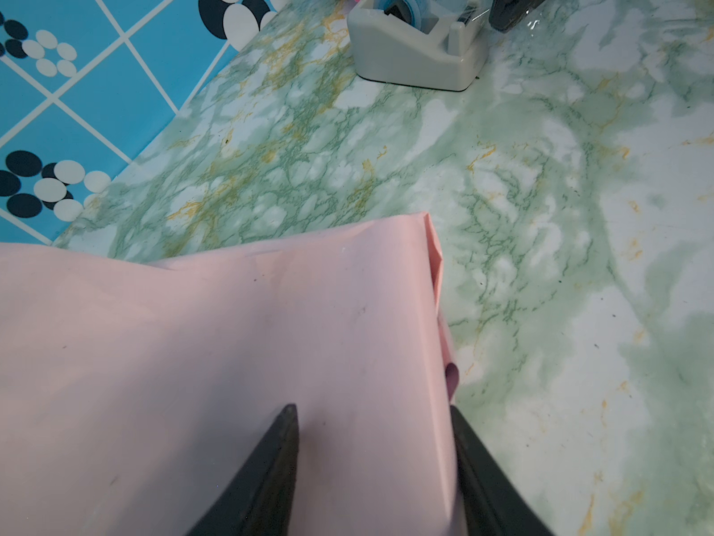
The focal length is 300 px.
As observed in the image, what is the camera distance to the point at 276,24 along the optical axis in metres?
0.385

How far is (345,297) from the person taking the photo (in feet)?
0.353

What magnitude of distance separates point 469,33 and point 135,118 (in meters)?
0.384

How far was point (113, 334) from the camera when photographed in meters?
0.128

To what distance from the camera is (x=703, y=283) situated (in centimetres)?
13.9

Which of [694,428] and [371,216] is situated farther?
[371,216]

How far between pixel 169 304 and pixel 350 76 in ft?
0.850

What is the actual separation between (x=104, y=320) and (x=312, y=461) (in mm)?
103

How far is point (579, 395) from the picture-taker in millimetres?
139

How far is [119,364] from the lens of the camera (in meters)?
0.124

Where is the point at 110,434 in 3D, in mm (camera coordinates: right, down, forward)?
(-87, 54, 114)

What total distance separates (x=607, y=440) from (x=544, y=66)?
0.791ft

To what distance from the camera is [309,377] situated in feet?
0.342

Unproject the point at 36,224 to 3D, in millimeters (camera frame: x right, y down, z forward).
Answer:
(-349, -45, 340)

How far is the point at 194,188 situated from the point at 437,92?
0.780 ft

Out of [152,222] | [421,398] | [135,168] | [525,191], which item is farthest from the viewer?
[135,168]

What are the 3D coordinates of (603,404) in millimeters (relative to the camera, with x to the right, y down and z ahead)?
(111, 57, 135)

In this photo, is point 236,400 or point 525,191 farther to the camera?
point 525,191

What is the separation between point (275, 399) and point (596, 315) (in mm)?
156

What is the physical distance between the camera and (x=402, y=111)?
248mm

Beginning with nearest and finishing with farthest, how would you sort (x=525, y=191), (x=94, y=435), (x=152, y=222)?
1. (x=94, y=435)
2. (x=525, y=191)
3. (x=152, y=222)

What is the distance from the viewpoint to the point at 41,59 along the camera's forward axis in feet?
0.965
